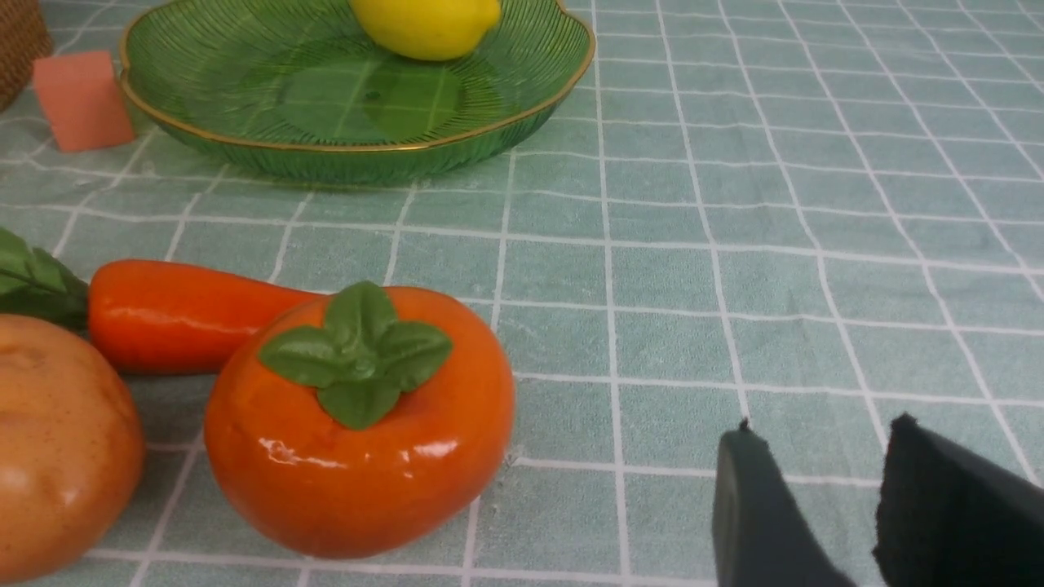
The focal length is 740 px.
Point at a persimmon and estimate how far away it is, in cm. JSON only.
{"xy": [360, 406], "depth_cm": 19.6}
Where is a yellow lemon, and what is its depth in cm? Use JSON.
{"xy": [426, 29], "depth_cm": 43.5}
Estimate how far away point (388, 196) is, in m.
0.361
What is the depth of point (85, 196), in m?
0.352
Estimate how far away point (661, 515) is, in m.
0.244
